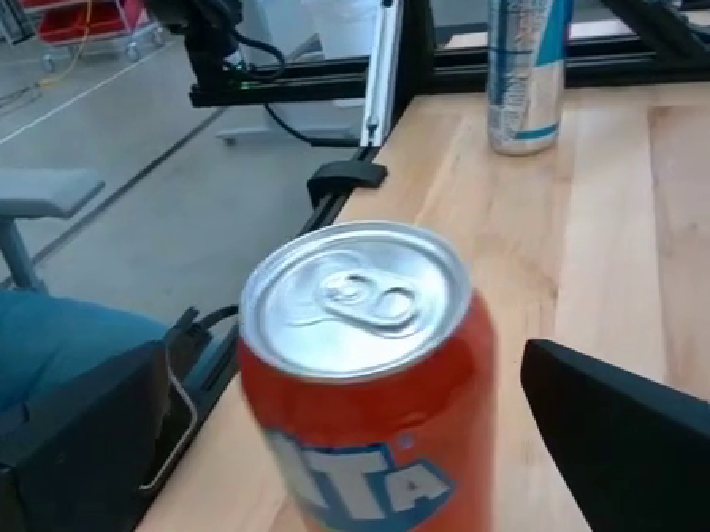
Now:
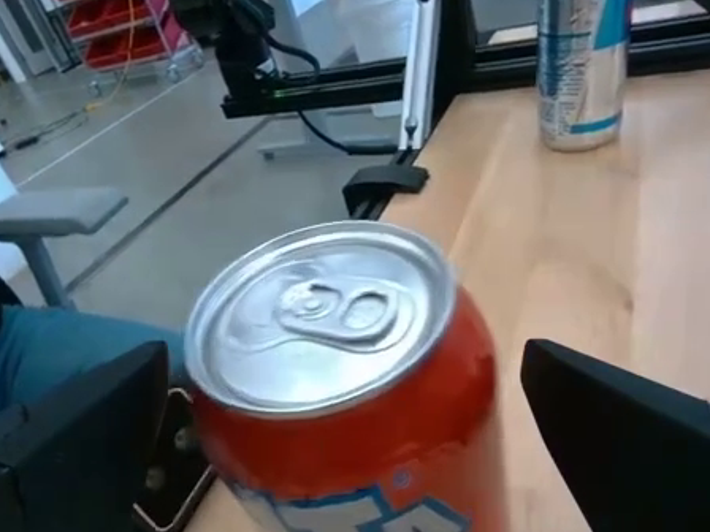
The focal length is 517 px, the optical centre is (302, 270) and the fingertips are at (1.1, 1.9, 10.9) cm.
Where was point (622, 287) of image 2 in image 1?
[549, 279]
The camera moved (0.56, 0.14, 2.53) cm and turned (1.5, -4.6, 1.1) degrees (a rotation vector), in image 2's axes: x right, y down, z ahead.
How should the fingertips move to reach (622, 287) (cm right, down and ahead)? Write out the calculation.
In image 1: (549, 279)
Lens distortion: small, but the shift is too small to rely on once the turn is undone
Depth: about 24.1 cm
Right of the camera: about 15.1 cm
Down from the camera: about 0.8 cm
Offset = (right, down, depth) - fingertips = (15.1, 0.8, 24.1) - (1.1, 1.9, 10.9) = (14.0, -1.1, 13.2) cm
Between the fingers? no
